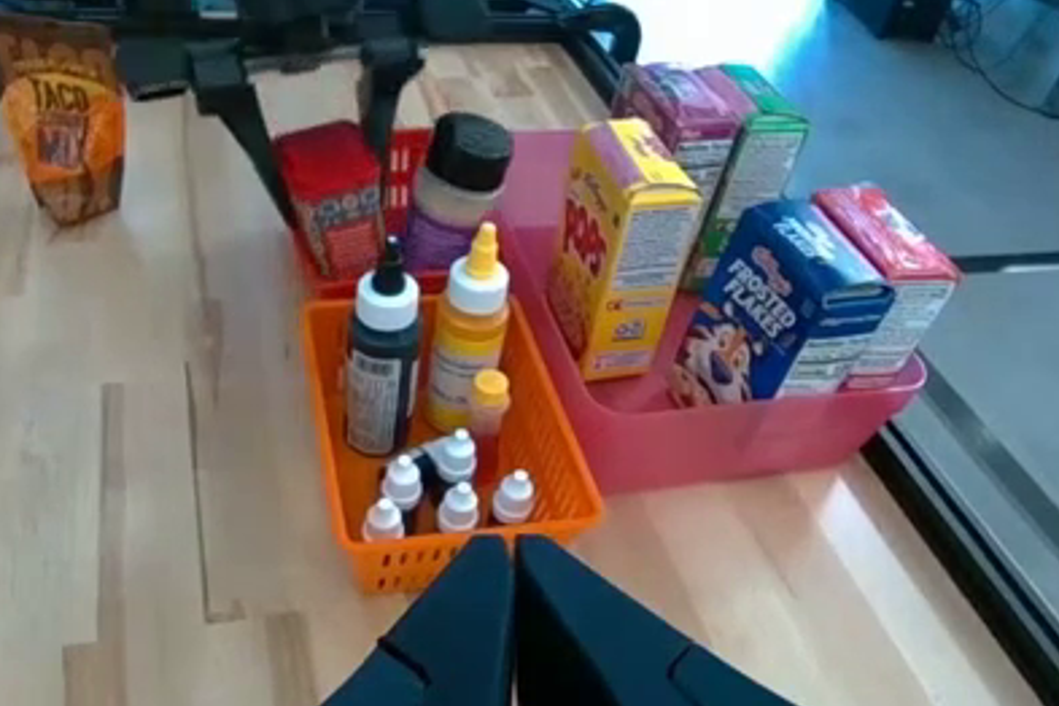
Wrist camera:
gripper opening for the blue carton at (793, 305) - 3.2 inches.
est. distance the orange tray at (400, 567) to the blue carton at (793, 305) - 8.3 inches.
